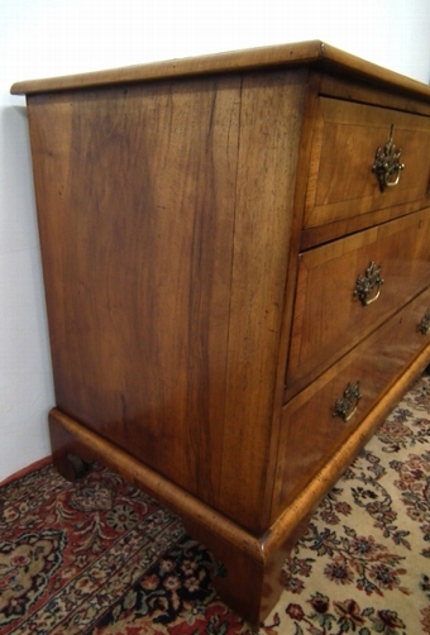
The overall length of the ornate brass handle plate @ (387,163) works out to 8.5 cm.
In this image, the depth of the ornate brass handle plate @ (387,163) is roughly 77.4 cm.
